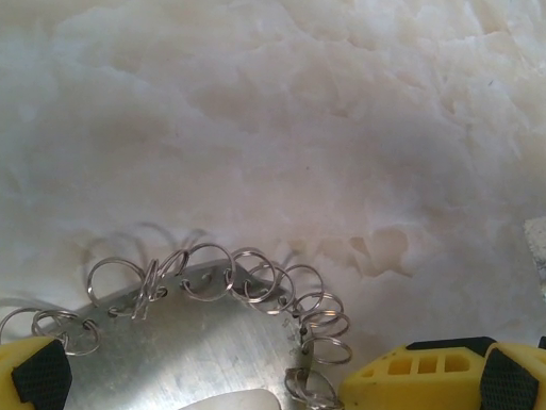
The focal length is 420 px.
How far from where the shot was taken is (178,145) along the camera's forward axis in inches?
7.11

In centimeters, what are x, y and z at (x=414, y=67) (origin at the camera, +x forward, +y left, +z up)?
(25.5, -8.6, 8.4)

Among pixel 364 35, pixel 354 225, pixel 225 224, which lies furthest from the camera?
pixel 364 35

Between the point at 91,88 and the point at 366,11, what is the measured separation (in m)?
0.16

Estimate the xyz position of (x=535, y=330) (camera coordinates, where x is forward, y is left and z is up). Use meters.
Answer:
(0.277, -0.175, -0.084)

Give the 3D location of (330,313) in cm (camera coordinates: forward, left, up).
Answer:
(20.5, -2.8, -5.3)

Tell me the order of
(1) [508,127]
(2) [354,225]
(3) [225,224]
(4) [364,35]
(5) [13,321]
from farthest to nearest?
(1) [508,127] > (4) [364,35] > (2) [354,225] > (3) [225,224] > (5) [13,321]

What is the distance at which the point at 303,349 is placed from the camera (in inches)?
7.70

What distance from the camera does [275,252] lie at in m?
0.20

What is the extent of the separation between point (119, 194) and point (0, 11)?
81 mm

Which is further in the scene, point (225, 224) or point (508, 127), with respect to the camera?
point (508, 127)

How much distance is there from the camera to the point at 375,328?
216 mm

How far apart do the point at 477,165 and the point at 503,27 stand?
11.6 cm

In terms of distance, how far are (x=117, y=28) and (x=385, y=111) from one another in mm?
146

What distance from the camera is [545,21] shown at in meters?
0.33

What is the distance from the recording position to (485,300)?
0.26m

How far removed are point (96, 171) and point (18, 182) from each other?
27mm

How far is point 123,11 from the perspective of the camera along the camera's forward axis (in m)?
0.18

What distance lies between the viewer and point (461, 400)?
0.16m

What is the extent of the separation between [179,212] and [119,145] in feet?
0.12

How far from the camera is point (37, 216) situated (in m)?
0.15

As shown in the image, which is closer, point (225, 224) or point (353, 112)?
point (225, 224)
